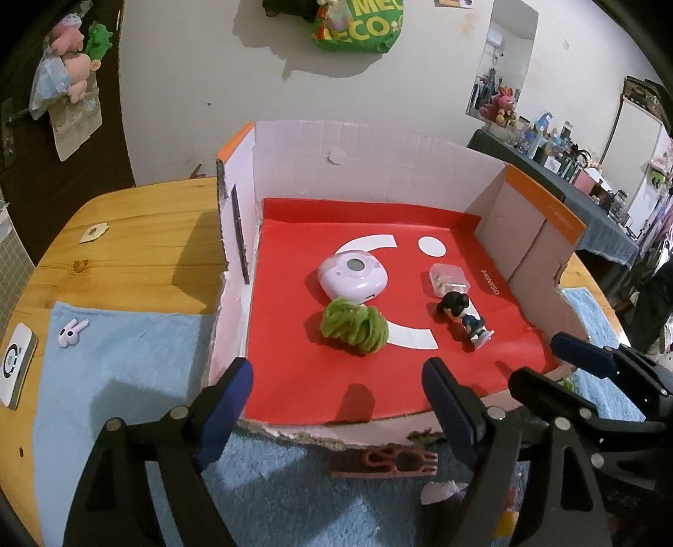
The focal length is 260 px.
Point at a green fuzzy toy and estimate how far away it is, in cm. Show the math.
Location: (353, 328)
Endpoints: (324, 311), (387, 339)
Span in pixels = √((387 - 324)² + (339 - 311)²) = 69 px
Physical span ≈ 4.4 cm
Distance from the camera = focal length · physical span / span in pixels = 260 · 4.4 / 69 = 16.6 cm
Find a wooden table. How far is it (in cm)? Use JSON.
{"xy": [126, 236], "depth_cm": 23.5}
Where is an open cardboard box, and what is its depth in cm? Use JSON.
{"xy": [379, 160], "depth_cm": 22.6}
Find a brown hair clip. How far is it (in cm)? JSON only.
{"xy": [387, 459], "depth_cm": 12.1}
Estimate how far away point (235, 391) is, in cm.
9.2
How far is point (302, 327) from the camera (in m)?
0.18
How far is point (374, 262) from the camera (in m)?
0.20
